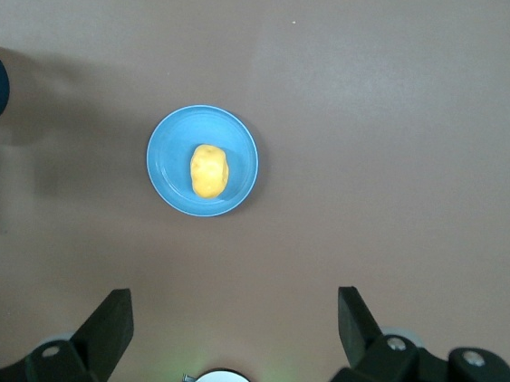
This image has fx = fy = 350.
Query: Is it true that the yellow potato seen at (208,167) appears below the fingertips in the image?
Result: No.
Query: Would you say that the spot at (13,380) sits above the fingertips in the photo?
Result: No.
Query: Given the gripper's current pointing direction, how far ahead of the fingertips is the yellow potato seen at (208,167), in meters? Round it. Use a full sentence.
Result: Along where the gripper points, the separation between its tips and the yellow potato seen at (208,167) is 0.42 m.
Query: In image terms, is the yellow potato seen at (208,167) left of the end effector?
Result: Yes
